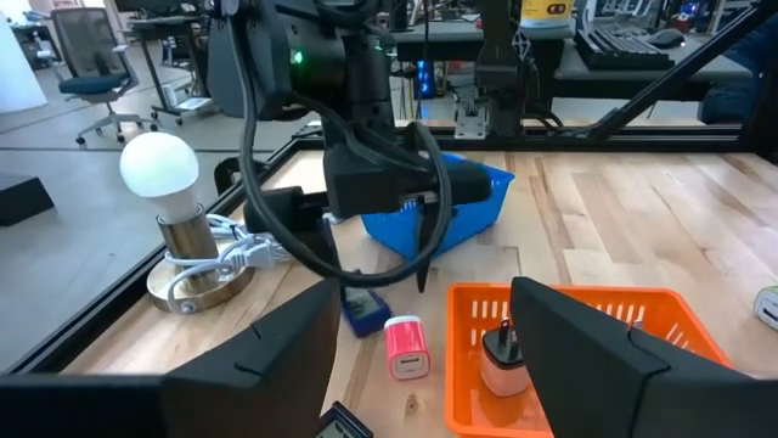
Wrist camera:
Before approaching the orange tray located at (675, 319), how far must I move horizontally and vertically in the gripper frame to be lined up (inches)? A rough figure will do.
right: 7; down: 3
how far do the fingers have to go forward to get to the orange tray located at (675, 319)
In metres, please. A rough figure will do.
0.11
